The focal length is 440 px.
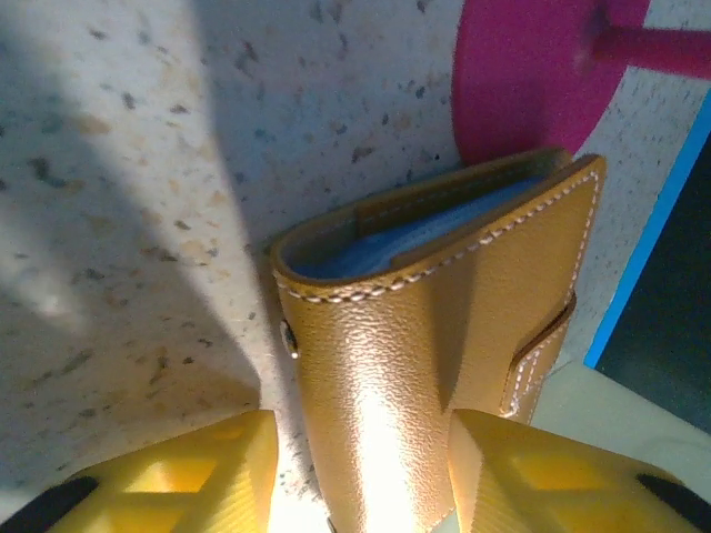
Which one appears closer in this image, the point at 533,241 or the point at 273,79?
the point at 273,79

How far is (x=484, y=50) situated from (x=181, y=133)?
60mm

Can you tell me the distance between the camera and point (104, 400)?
6.7 centimetres

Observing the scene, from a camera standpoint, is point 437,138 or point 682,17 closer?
point 437,138

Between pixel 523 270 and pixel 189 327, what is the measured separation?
0.206ft

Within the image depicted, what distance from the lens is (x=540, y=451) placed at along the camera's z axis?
0.07 meters

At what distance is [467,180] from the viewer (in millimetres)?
91

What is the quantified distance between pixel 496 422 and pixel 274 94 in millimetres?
69

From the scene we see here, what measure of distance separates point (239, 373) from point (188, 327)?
1.7 cm

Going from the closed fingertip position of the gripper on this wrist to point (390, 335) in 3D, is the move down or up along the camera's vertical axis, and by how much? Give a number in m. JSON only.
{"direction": "up", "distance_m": 0.024}

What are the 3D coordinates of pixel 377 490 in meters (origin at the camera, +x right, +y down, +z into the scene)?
(0.004, 0.049, 0.097)

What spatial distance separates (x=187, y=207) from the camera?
0.06 metres

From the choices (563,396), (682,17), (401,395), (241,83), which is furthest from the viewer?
(563,396)

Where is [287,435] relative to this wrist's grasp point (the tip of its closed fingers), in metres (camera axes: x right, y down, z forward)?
(-0.018, 0.004, 0.010)

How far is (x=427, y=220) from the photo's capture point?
0.276 feet

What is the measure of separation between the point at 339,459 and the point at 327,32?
0.256ft

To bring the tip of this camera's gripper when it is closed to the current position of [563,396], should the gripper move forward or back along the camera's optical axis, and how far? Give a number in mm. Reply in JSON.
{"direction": "forward", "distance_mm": 132}

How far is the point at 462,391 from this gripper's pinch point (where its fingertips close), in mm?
23

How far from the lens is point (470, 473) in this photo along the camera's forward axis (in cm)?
7.7

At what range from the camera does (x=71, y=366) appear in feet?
0.20

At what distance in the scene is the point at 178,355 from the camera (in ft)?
0.24

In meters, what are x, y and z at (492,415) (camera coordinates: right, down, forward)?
(0.026, 0.028, 0.084)

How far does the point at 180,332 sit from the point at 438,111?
6.3cm

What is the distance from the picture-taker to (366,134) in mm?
76

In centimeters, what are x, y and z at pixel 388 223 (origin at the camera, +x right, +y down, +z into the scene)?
(0.6, -0.9, 8.4)

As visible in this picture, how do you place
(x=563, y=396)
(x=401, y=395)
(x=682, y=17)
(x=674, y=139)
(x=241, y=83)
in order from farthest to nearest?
(x=563, y=396) > (x=674, y=139) > (x=682, y=17) > (x=401, y=395) > (x=241, y=83)
